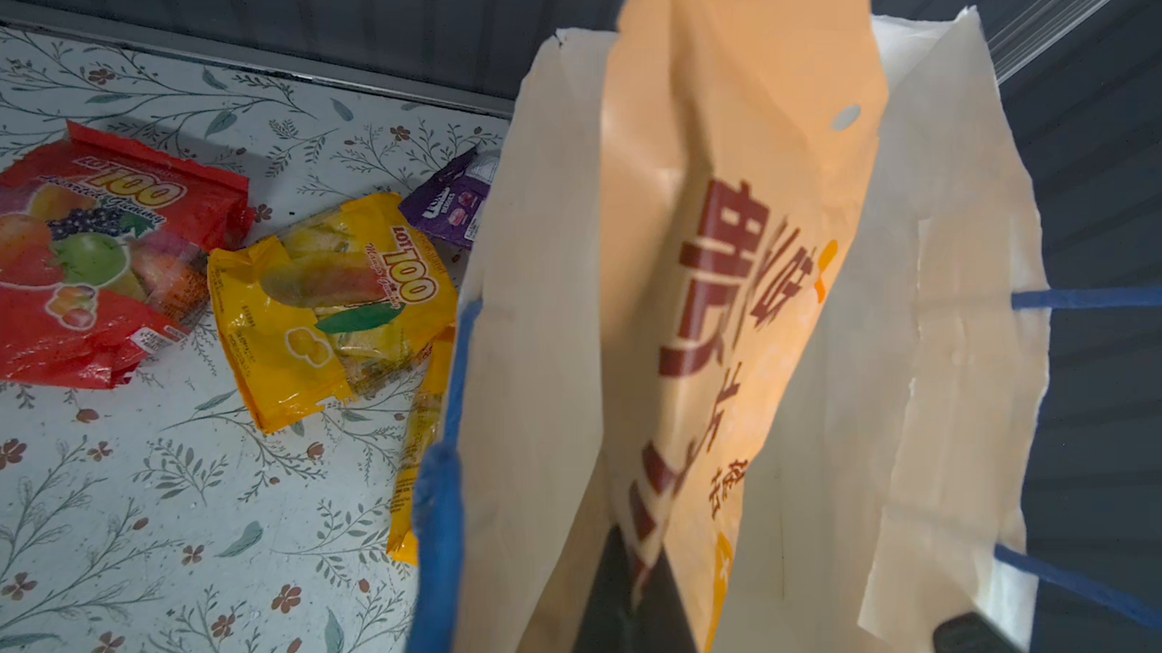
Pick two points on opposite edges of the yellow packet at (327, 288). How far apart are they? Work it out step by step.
True span ≈ 14.0 cm
Opposite edges: (303, 222), (368, 396)
Span in the image = √((368 - 303)² + (396 - 222)²) = 186 px
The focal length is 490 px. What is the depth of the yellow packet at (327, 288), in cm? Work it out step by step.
Distance from the camera = focal length × true span / span in the image = 490 × 14.0 / 186 = 36.9 cm
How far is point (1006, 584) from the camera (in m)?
0.15
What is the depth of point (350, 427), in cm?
39.5
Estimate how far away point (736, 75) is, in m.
0.07
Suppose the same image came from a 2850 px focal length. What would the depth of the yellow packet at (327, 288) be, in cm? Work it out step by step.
Distance from the camera = focal length × true span / span in the image = 2850 × 14.0 / 186 = 214.5 cm
